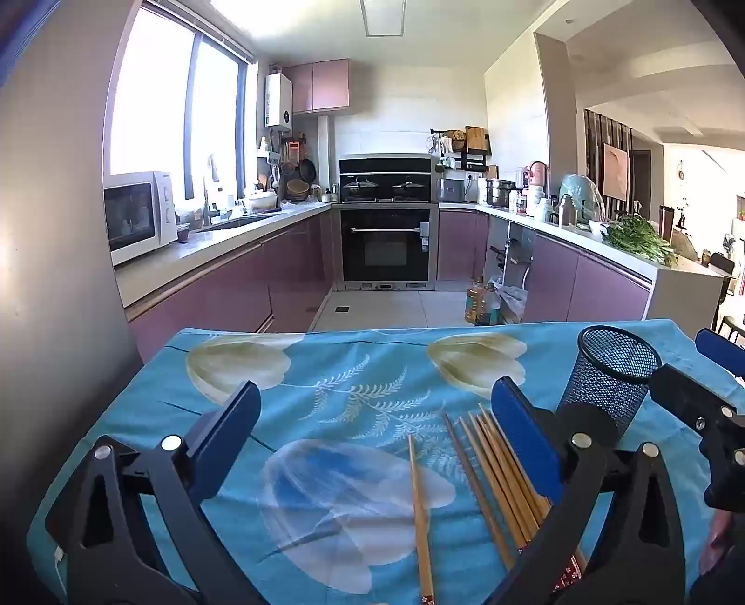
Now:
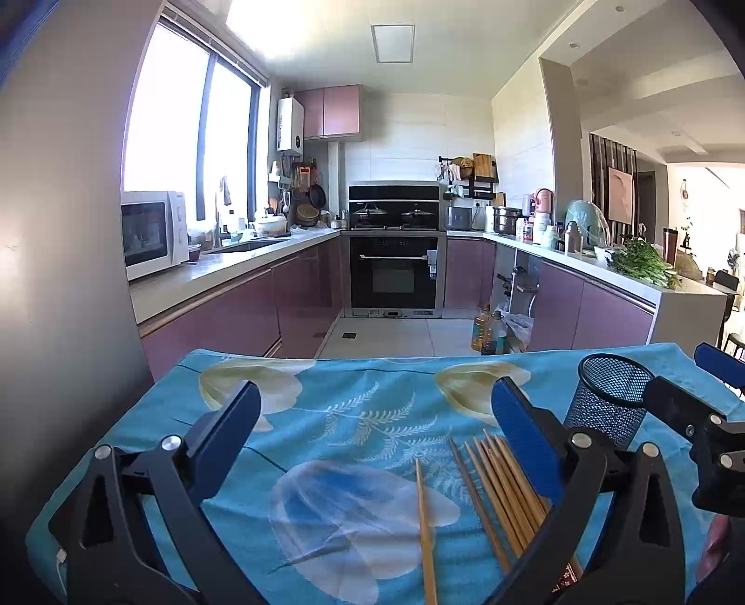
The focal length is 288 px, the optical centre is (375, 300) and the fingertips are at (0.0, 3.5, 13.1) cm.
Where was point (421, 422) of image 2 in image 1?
[413, 397]
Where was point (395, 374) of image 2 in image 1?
[385, 346]
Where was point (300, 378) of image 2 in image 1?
[288, 352]
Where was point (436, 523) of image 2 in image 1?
[431, 505]
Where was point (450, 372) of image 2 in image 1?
[443, 343]
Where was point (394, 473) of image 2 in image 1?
[386, 451]
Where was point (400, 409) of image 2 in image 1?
[392, 383]
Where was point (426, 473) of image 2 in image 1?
[420, 451]
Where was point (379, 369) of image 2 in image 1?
[370, 341]
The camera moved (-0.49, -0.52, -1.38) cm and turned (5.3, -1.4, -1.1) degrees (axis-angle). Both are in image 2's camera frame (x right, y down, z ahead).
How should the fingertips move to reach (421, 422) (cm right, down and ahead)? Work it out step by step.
Same point in image 1: (413, 397)
Lens distortion: small
Without the rotation = (413, 397) rotated by (-5.3, 1.4, 1.1) degrees = (420, 429)
Disparity in y = 429 − 422 = 7 px, too small to triangulate
Estimated depth ≈ 28.6 cm
Right of the camera ≈ 4.9 cm
Down from the camera ≈ 13.1 cm
Offset = (right, down, depth) − fingertips = (4.9, 13.1, 28.6) − (0.0, 3.5, 13.1) = (4.9, 9.6, 15.5) cm
If I closed now, would that point be between the fingertips? no
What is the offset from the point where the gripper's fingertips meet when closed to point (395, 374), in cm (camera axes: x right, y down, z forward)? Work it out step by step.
Same point in image 1: (385, 346)
Lens distortion: small
Without the rotation = (385, 346) rotated by (-5.3, 1.4, 1.1) degrees = (391, 374)
Disparity in x = 391 − 395 = -4 px, too small to triangulate
Estimated depth ≈ 35.8 cm
Right of the camera ≈ 2.5 cm
Down from the camera ≈ 9.4 cm
Offset = (right, down, depth) − fingertips = (2.5, 9.4, 35.8) − (0.0, 3.5, 13.1) = (2.5, 5.9, 22.7) cm
If I closed now, would that point be between the fingertips? no
